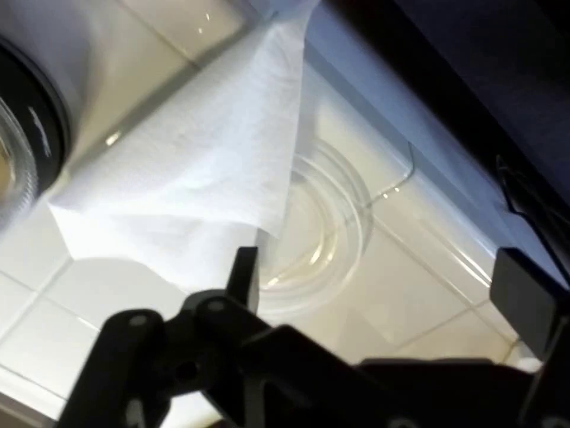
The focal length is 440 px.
Prompt: Estimate the distance from the camera to the spot at 334,118. Give it in centimetres. Tell me briefly.
Response: 32.1 centimeters.

Prompt: From the viewpoint of this shot, is the spot at 97,359 under 20 centimeters away?
Response: yes

Prompt: I'd like the distance from the camera to the spot at 359,222. Give it in centimetres. Tell me briefly.
Response: Somewhere near 36.6 centimeters.

Prompt: Tell me: the spot at 481,43 or the spot at 353,131, which is nearer the camera? Tell me briefly.
Response: Pretty sure it's the spot at 353,131.

Prompt: Estimate how far from the lens the spot at 62,81 is. Give it in centimetres. Tell me briefly.
Response: 32.8 centimeters.

